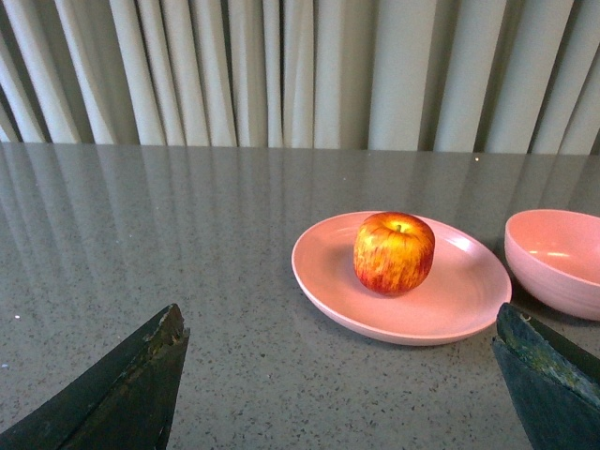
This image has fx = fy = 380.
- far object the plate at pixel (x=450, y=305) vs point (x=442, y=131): point (x=442, y=131)
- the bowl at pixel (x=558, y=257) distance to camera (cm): 38
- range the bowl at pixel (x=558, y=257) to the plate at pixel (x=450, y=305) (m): 0.15
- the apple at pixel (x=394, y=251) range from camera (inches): 12
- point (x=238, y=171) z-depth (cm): 63
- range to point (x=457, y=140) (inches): 28
